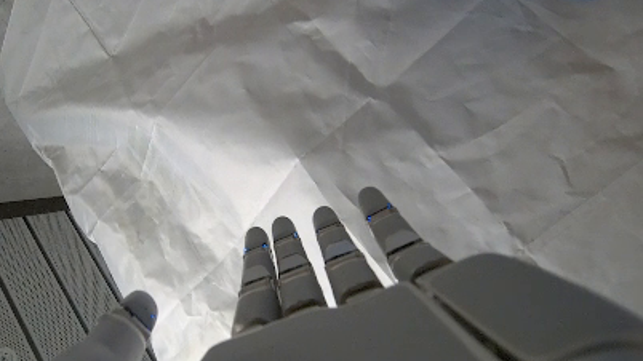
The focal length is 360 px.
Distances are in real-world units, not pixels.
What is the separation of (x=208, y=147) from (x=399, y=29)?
0.30 metres

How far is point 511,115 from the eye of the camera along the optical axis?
467 millimetres

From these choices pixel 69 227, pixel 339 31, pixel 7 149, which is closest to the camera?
pixel 339 31

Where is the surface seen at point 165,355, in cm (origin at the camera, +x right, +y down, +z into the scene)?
(-29.9, 31.1, 61.4)

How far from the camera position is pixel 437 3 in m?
0.51

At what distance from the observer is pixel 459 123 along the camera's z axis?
0.47 metres

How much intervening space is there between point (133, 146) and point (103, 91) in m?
0.14

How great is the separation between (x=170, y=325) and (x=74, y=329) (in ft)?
2.86

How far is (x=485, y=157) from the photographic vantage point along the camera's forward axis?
459 mm

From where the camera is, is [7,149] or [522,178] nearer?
[522,178]

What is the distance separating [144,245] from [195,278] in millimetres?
131

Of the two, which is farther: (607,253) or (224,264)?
(224,264)

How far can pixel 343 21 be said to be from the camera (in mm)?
523

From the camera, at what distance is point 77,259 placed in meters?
1.32

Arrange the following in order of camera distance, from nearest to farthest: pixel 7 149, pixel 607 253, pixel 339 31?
pixel 607 253 < pixel 339 31 < pixel 7 149

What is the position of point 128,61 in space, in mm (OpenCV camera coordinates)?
(-382, -219, 663)

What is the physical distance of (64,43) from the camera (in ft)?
2.49

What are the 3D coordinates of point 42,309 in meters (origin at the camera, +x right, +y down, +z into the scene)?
(-1.015, 0.429, 1.081)

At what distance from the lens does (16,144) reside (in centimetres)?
110.7

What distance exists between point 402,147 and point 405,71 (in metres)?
0.09

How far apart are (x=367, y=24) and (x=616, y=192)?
12.62 inches

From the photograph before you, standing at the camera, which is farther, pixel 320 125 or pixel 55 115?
pixel 55 115

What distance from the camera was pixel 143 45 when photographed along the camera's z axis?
0.66m
